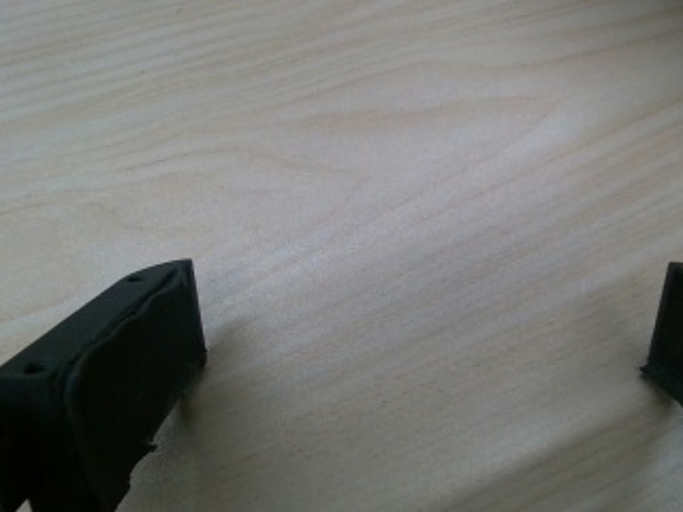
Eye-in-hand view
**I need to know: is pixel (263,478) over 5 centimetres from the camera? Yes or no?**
yes

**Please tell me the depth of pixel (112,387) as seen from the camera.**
Approximately 6.7 centimetres.

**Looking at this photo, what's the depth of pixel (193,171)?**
12.3 centimetres, roughly.

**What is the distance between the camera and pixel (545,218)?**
10.7 centimetres or so.

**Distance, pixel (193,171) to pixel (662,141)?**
I'd say 12.2 centimetres.

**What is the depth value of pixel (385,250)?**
Approximately 10.8 centimetres.

